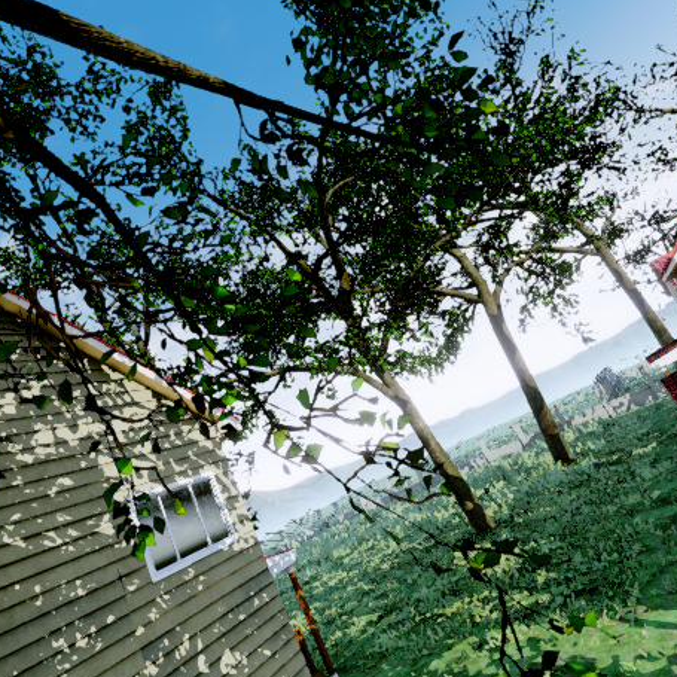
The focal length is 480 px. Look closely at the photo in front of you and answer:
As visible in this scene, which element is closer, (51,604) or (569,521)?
(51,604)

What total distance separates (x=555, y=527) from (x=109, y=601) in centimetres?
1432

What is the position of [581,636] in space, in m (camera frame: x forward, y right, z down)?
(9.40, 4.38, 5.47)

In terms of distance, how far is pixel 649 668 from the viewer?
772cm

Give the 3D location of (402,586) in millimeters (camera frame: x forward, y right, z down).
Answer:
(17349, 2130, 8773)

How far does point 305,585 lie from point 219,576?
63.5 feet

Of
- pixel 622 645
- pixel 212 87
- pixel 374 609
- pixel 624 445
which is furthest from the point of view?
pixel 624 445

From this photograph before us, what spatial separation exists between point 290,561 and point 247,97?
1248 centimetres

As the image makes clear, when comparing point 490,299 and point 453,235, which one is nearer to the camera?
point 453,235

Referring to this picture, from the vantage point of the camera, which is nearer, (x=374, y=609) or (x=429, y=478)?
(x=429, y=478)

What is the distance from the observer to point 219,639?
306 inches

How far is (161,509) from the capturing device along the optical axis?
8.12 metres

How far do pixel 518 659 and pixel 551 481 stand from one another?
48.6 feet

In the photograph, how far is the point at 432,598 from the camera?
48.5ft

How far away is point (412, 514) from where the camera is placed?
31.0m

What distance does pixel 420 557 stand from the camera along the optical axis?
2070 centimetres

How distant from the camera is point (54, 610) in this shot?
239 inches

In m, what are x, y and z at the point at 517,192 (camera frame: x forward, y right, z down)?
(27.45, 9.70, -8.13)

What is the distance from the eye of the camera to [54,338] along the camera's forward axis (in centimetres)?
804

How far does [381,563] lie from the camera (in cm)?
2284

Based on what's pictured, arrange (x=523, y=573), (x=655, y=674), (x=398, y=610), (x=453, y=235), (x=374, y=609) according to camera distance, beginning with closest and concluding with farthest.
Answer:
(x=655, y=674), (x=523, y=573), (x=398, y=610), (x=374, y=609), (x=453, y=235)

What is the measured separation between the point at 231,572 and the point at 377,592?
445 inches

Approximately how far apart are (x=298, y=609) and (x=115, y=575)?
55.1 feet
